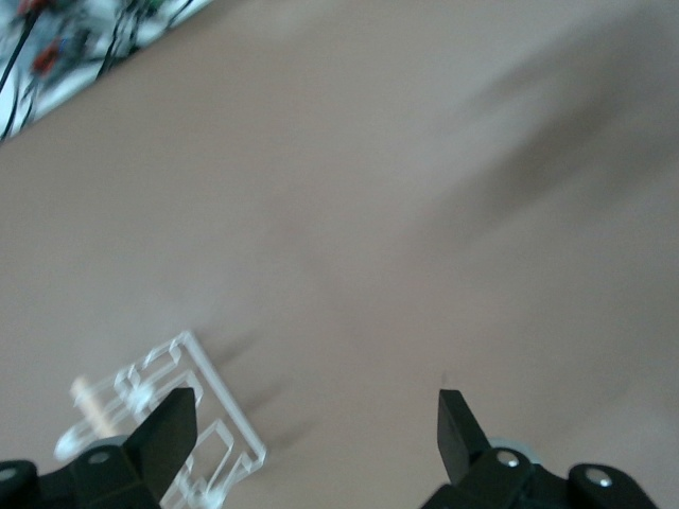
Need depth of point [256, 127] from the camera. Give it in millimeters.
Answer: 626 mm
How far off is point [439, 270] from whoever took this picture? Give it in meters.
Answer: 0.624 m
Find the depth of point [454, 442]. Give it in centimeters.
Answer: 12.9 cm
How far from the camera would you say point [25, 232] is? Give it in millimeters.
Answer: 633 mm
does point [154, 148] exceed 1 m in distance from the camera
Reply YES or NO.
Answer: NO
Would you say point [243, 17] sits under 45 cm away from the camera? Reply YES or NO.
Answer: NO
